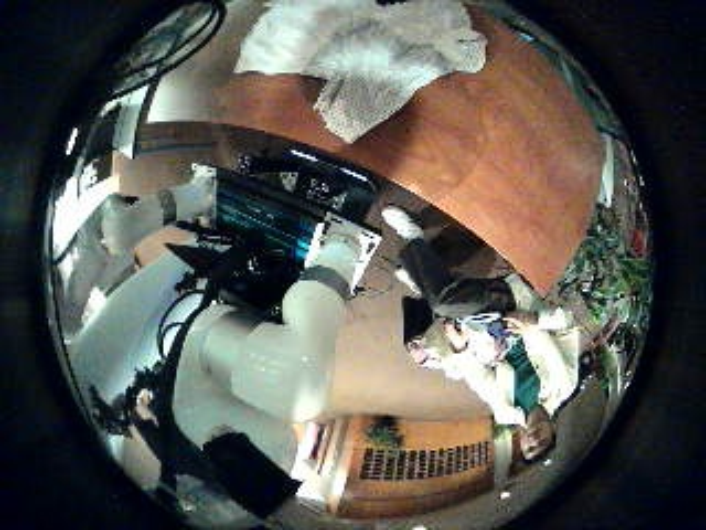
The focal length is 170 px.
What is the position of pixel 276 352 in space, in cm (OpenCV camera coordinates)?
(-6.6, 8.4, 13.4)

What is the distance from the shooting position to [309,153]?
26.88 inches

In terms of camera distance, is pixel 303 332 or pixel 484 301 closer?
pixel 303 332

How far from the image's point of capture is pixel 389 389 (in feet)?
7.519

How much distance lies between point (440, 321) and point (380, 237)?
538mm

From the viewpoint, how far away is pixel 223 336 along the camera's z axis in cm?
13.1

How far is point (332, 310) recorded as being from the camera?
20.8cm

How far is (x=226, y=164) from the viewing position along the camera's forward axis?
3.194 feet

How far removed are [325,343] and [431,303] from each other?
55.2 cm

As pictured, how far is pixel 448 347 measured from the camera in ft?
1.899

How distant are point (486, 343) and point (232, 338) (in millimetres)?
787

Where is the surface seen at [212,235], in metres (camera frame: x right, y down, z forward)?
(-0.432, -0.083, 0.436)

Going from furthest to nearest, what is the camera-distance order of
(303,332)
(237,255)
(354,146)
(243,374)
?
(237,255)
(354,146)
(303,332)
(243,374)

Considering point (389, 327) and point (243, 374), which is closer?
point (243, 374)

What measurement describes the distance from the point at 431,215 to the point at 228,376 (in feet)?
3.526

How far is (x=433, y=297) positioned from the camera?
57.5 cm

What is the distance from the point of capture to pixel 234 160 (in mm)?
947

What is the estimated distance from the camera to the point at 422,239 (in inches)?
33.54

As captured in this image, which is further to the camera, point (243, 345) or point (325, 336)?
point (325, 336)

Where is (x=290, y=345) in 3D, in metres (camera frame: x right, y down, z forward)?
(-0.056, 0.081, 0.144)

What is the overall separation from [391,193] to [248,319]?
0.947 metres

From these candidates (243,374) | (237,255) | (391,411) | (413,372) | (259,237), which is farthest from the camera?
(391,411)

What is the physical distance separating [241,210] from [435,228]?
998mm
